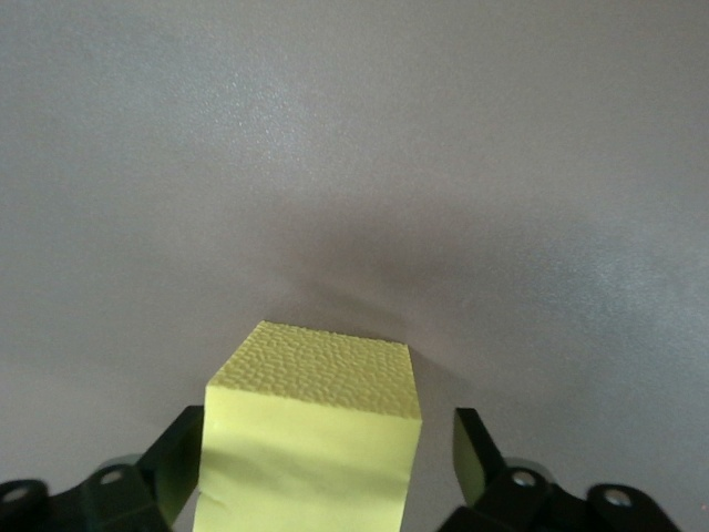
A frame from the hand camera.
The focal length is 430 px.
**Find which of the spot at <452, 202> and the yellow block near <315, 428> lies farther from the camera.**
spot at <452, 202>

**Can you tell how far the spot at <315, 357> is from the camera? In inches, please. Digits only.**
5.8

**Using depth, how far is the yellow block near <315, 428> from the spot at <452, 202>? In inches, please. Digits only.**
3.8

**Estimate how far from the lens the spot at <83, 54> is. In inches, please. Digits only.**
6.3

